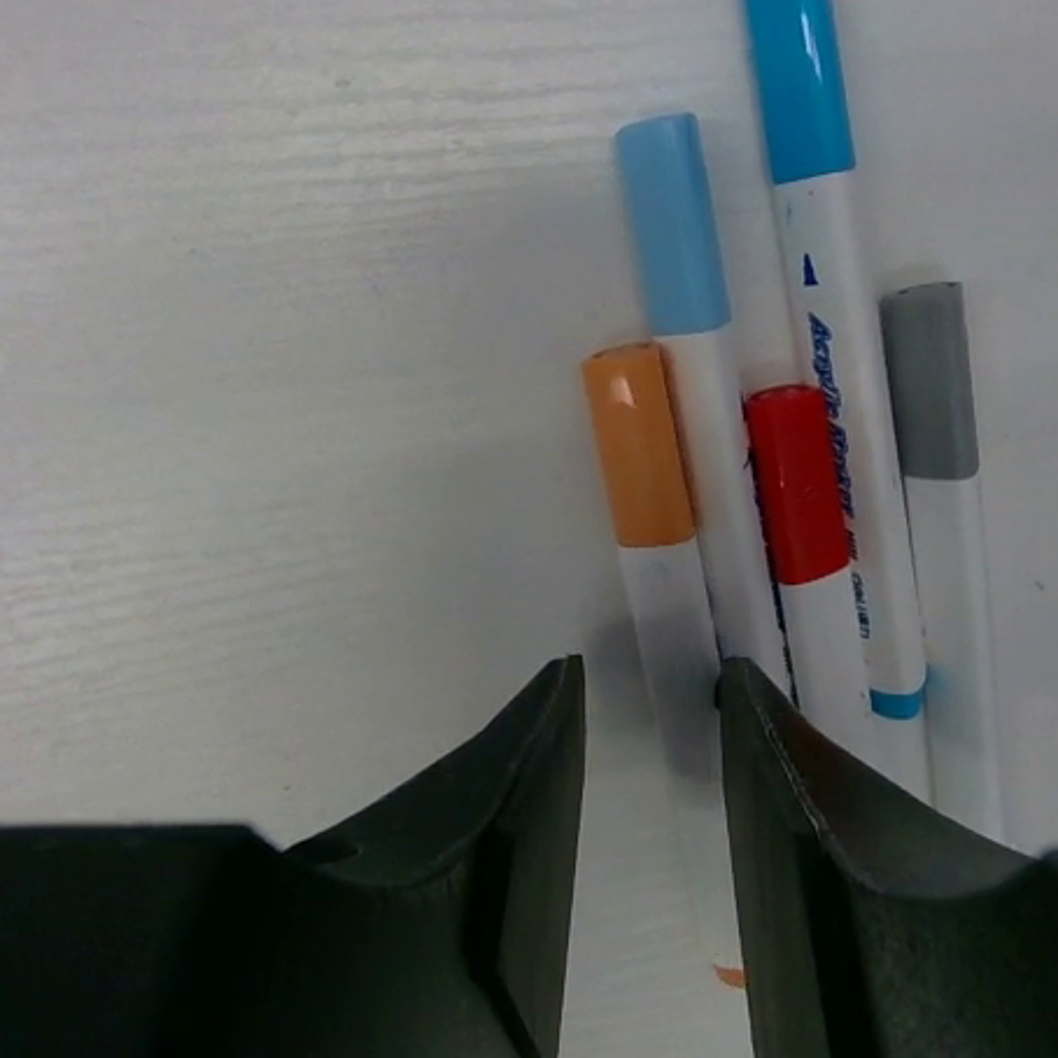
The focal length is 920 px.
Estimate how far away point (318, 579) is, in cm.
14.8
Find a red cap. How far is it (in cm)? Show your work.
Location: (791, 448)
Endpoints: (783, 388), (814, 579)
Span in the image = √((814 − 783)² + (579 − 388)²) = 193 px
Actual span ≈ 3.1 cm
Depth = focal length × actual span / span in the image = 920 × 3.1 / 193 = 14.8 cm
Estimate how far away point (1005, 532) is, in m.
0.162
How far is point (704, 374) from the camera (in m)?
0.140
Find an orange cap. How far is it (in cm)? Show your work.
Location: (625, 390)
Endpoints: (618, 349), (657, 543)
Span in the image = √((657 − 618)² + (543 − 349)²) = 198 px
Actual span ≈ 3.0 cm
Depth = focal length × actual span / span in the image = 920 × 3.0 / 198 = 13.9 cm
